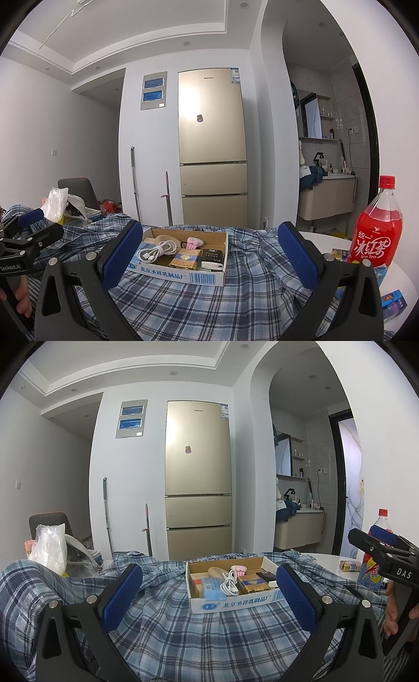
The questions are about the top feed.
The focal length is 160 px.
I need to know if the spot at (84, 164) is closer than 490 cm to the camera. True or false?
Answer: True.
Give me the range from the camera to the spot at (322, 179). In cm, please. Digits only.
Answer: 122.0
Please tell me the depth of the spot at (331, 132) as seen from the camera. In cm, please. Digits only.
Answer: 160.6
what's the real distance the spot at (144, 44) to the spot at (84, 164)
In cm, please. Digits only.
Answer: 234.9
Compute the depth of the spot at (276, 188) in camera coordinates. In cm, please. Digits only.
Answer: 130.3
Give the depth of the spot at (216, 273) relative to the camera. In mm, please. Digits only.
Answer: 256
